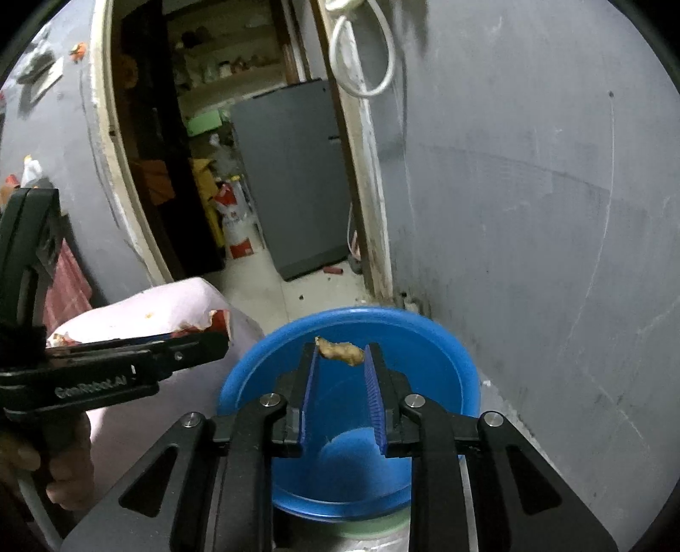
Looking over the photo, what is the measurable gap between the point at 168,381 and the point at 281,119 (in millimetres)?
996

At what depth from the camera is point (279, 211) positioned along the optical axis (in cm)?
104.0

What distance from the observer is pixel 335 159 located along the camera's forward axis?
3.345 ft

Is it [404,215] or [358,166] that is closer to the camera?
[358,166]

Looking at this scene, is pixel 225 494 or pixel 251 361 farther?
pixel 251 361

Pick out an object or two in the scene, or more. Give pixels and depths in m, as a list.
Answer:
- open doorway (213, 140): 1.313 m
- small tan scrap (340, 350): 0.126 m
- grey cabinet (293, 178): 0.998 m

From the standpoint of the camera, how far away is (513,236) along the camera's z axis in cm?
41.7

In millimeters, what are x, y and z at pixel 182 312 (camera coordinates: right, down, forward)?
(-173, 33, 254)

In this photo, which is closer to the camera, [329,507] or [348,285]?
[329,507]

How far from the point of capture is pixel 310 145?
955mm

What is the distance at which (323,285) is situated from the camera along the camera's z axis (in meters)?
1.156

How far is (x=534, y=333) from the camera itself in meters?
0.414

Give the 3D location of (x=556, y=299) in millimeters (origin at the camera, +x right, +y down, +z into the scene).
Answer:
(390, 29, 344)

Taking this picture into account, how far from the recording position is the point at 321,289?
113.2 cm

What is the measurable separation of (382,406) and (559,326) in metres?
0.473

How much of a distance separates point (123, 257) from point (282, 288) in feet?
2.421

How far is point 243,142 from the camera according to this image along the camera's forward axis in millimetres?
854

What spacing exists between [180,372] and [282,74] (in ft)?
6.588
